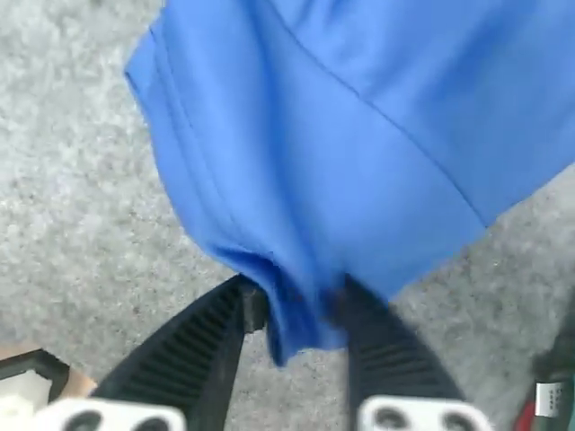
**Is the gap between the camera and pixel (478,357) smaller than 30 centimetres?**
Yes.

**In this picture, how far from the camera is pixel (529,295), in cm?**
It's 18.3 centimetres away.

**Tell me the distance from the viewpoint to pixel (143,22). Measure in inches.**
Roughly 5.1 inches from the viewpoint.

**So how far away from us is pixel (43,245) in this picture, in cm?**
14.4 centimetres or so.

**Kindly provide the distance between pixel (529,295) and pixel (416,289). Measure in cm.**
Estimated: 5.5 centimetres.

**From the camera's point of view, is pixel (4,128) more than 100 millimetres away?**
Yes.

